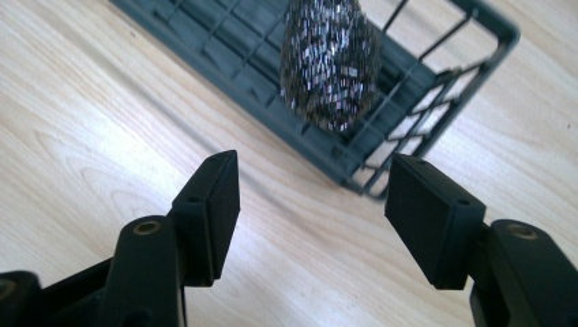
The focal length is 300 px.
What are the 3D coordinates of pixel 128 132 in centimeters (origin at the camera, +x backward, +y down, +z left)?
(-22.7, -2.3, 12.3)

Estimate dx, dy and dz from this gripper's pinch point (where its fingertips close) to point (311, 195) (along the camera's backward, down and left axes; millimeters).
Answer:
(-111, 18, -8)

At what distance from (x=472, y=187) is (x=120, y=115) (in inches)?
10.75

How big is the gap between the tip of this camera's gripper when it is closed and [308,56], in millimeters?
61

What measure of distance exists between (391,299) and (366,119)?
13.8 cm

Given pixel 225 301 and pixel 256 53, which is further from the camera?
pixel 225 301

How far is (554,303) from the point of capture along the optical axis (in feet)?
0.16

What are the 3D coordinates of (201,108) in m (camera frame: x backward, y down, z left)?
(-0.225, -0.042, 0.066)

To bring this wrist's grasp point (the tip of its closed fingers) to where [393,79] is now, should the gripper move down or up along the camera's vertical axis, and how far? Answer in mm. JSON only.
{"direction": "up", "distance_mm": 60}

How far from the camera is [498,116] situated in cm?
22.1

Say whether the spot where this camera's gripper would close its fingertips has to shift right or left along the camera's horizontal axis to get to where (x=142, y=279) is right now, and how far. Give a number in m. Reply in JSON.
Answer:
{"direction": "left", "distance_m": 0.036}

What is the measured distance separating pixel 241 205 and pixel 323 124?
105mm

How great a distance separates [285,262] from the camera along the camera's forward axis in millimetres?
225

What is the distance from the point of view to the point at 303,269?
0.737ft

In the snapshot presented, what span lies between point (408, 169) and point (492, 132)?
0.18m

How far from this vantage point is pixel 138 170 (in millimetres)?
227

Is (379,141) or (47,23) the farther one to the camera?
(47,23)

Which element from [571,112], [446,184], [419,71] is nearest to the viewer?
[446,184]

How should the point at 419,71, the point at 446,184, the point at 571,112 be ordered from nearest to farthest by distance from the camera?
the point at 446,184 → the point at 419,71 → the point at 571,112

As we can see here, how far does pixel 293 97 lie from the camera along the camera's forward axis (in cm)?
14.7

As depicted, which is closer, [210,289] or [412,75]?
[412,75]

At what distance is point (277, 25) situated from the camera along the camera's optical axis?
0.664ft

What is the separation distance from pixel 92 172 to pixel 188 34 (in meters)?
0.13

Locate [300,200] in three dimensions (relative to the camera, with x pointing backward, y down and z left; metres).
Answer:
(-0.224, 0.028, -0.009)

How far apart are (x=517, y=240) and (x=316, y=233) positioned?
0.546 ft

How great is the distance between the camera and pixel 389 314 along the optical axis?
0.22 meters

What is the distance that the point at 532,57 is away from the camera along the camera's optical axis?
0.724ft
